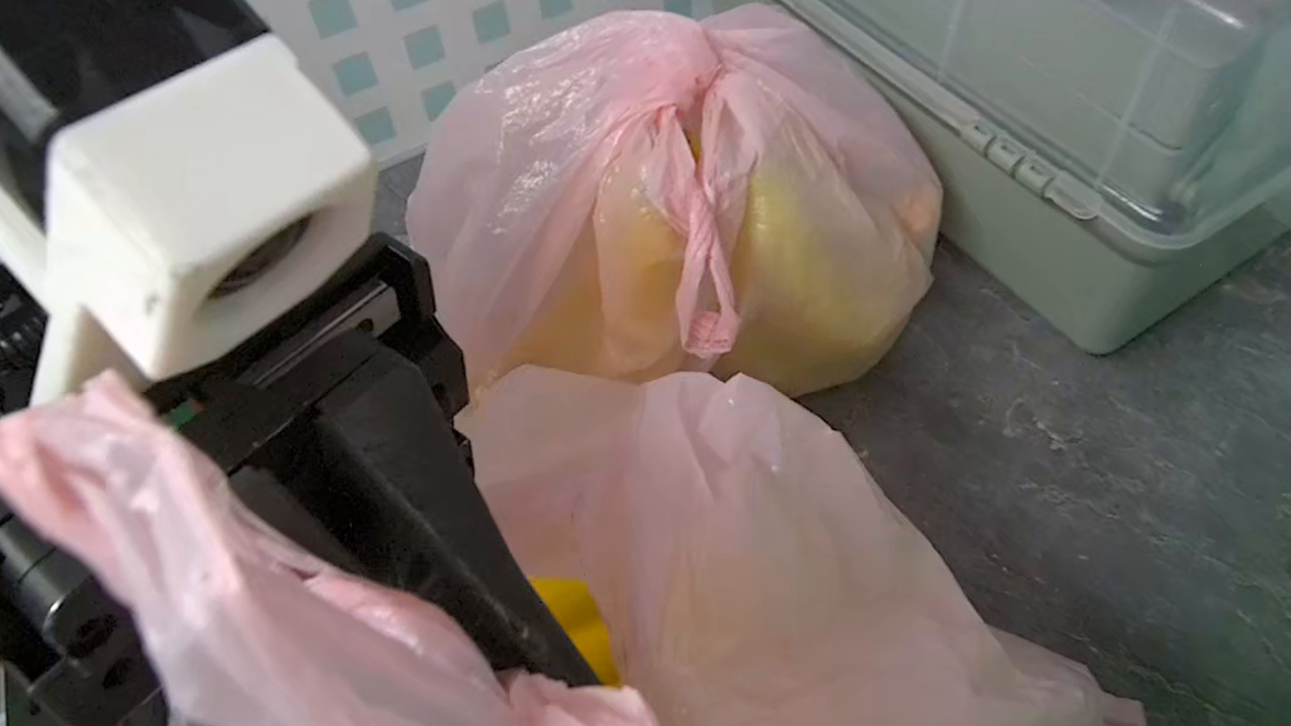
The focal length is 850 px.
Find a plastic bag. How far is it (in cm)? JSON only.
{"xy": [675, 206], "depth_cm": 36.1}
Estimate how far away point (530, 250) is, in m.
0.41
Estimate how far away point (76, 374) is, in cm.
11.8
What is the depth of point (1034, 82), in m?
0.44
